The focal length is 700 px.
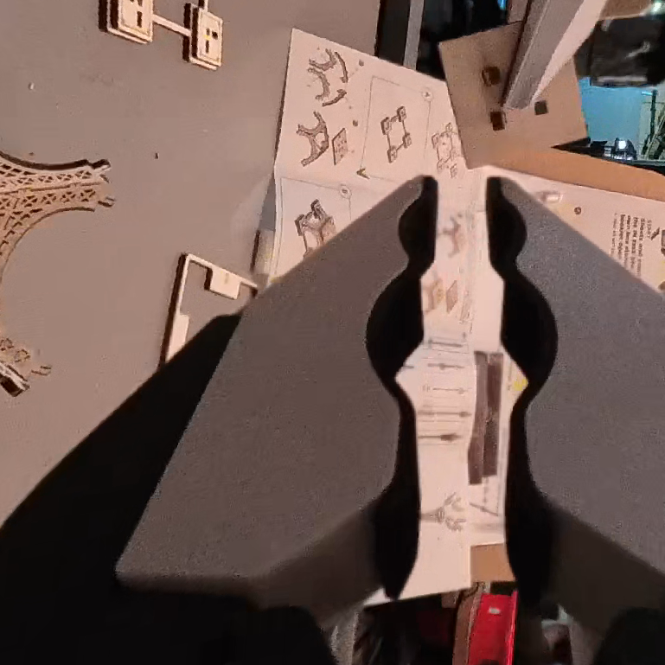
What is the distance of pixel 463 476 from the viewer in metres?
0.490

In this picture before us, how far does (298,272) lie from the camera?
0.345 ft

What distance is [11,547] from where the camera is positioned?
0.249ft

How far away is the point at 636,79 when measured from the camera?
2168 mm

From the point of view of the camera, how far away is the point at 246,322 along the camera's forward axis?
3.83 inches

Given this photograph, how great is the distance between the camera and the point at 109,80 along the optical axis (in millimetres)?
273

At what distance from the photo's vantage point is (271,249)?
41.8cm

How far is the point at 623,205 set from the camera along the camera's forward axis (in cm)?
55.3

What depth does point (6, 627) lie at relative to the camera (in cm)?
7.0
